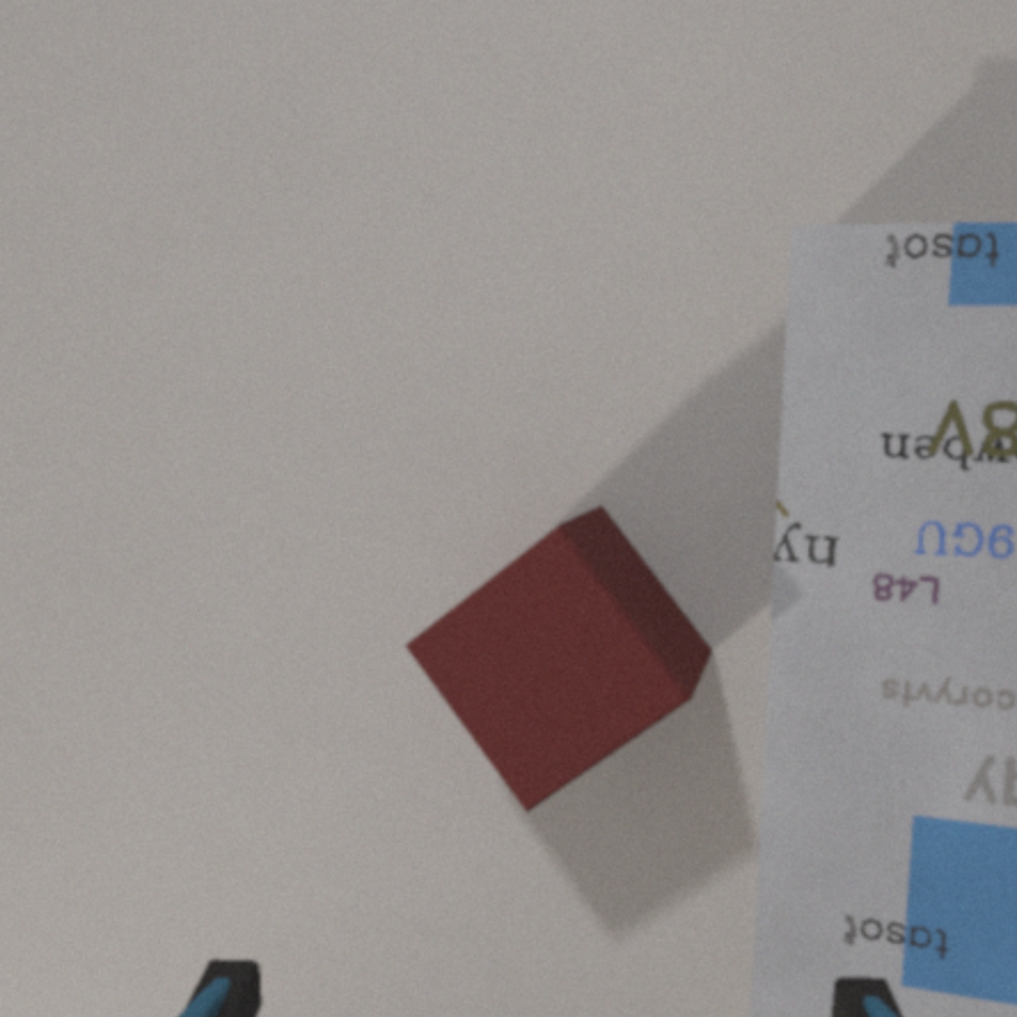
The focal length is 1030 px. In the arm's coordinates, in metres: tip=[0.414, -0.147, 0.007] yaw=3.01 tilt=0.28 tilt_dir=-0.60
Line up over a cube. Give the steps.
Cube: pixel (564, 656)
Going straight down, the gripper lands at: (661, 743)
Gap right in the picture ~ -0.013 m
Gap up in the picture ~ 0.030 m
Picture right, in the arm's axes = (cos(yaw), sin(yaw)) = (cos(3.01), sin(3.01)) = (-0.991, 0.131)
Picture up, in the arm's axes = (-sin(yaw), cos(yaw)) = (-0.131, -0.991)
Move = gap right * picture right + gap up * picture up = -0.013 * (-0.991, 0.131) + 0.030 * (-0.131, -0.991) = (0.009, -0.031) m
New position = tip + move = (0.414, -0.147) + (0.009, -0.031) = (0.423, -0.178) m
Length of the move = sqrt(0.009**2 + (-0.031)**2) = 0.032 m
Lined up before the move (within 0.02 m)? 0.032 >= 0.02, so no
